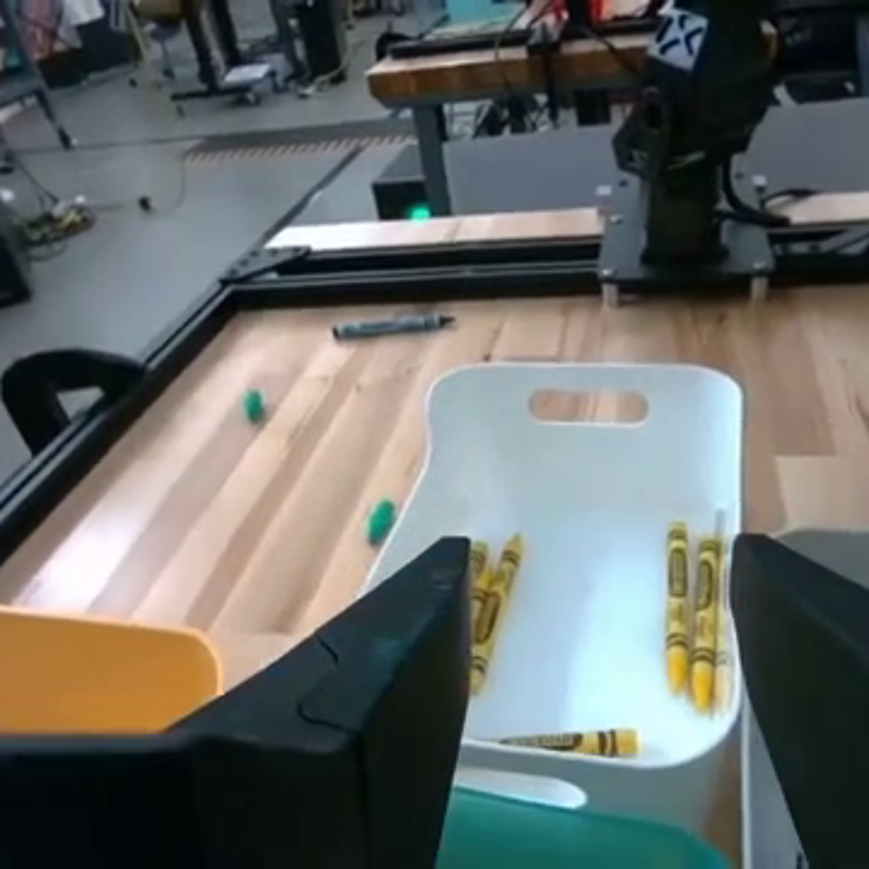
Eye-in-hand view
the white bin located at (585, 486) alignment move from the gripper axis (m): 0.012 to the right, then 0.100 down
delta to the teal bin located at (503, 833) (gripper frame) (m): 0.020 to the left, then 0.126 down, then 0.074 forward
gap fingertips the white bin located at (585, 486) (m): 0.284
